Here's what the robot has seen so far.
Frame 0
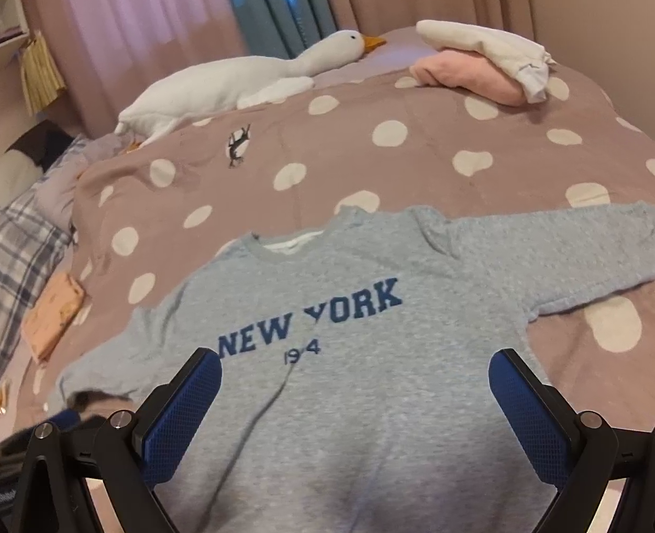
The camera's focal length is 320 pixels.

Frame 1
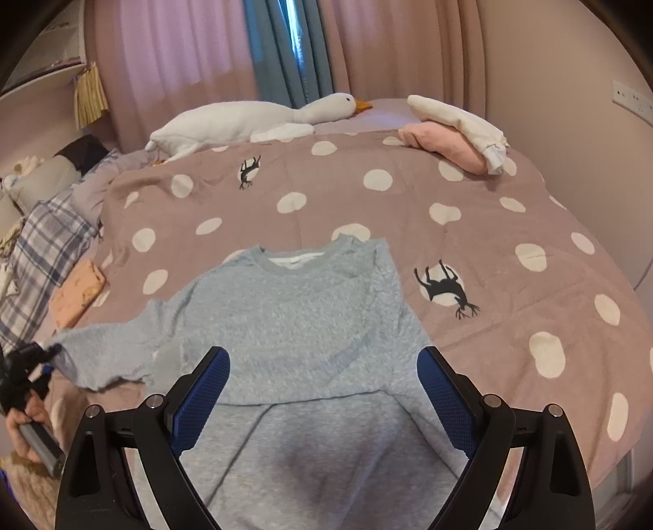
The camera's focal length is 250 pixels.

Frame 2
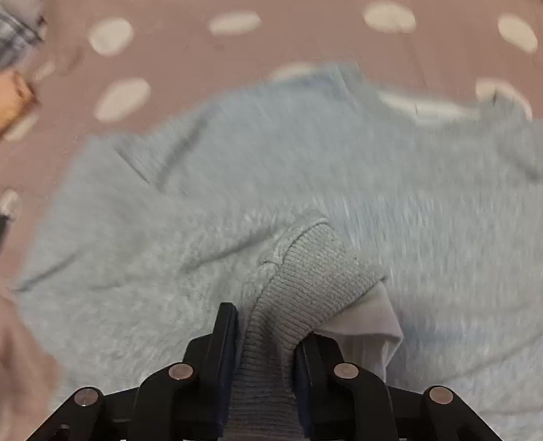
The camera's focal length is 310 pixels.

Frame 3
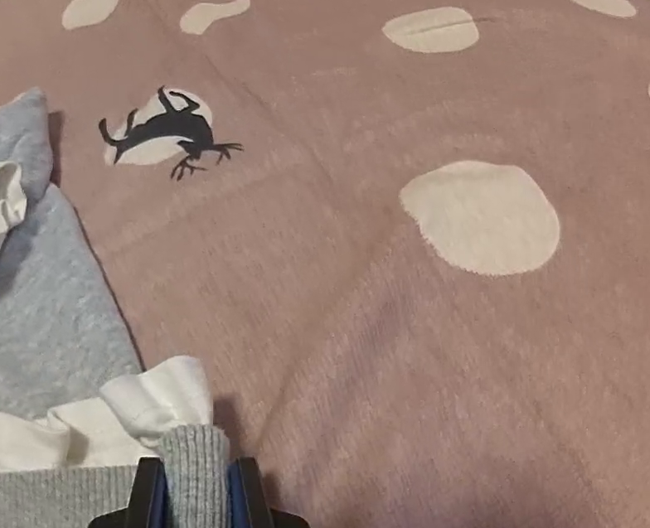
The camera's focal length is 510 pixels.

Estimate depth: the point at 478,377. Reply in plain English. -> I'd say 148 millimetres.
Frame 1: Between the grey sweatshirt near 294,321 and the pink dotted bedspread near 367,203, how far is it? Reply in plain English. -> The distance is about 296 millimetres.
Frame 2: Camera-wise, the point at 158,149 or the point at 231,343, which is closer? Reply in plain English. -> Closer: the point at 231,343
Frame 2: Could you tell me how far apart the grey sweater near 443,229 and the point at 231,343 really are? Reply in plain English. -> About 140 millimetres.
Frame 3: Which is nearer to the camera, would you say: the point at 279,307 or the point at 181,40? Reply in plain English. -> The point at 279,307 is closer.
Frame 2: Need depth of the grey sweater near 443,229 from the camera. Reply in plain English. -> About 167 millimetres.
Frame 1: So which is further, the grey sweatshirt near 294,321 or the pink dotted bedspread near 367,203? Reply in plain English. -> The pink dotted bedspread is further.
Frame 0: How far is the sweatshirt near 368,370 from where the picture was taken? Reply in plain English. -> It's roughly 270 millimetres from the lens.
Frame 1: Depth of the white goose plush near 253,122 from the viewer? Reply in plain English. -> That's 665 millimetres.
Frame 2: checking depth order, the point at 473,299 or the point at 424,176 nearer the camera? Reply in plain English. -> The point at 473,299 sits closer.
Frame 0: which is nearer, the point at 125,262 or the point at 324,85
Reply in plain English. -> The point at 125,262, I think.
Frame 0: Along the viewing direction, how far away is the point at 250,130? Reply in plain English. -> The depth is 649 millimetres.
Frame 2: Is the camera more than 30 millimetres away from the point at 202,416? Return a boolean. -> true
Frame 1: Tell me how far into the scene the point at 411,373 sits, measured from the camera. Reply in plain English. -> Estimated at 236 millimetres.
